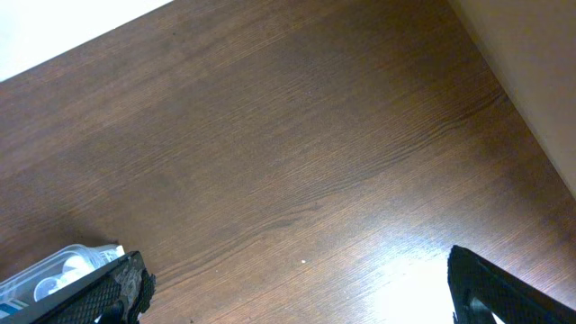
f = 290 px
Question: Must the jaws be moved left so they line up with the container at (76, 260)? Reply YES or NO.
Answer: YES.

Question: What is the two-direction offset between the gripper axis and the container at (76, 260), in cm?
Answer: Left 25 cm, down 18 cm.

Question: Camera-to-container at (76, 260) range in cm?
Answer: About 34 cm.

